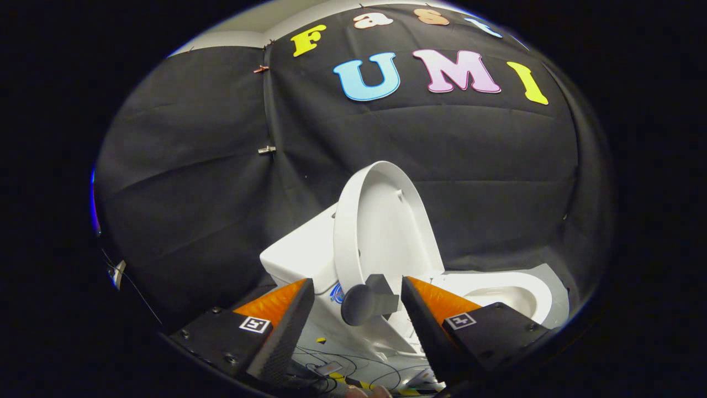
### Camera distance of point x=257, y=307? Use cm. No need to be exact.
about 9 cm

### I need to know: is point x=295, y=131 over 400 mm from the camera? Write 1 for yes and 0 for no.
1

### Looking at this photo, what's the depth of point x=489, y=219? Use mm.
about 724 mm

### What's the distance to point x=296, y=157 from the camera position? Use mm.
about 1037 mm

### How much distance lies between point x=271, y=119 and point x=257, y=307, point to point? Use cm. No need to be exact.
about 122 cm

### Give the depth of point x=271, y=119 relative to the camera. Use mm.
about 943 mm

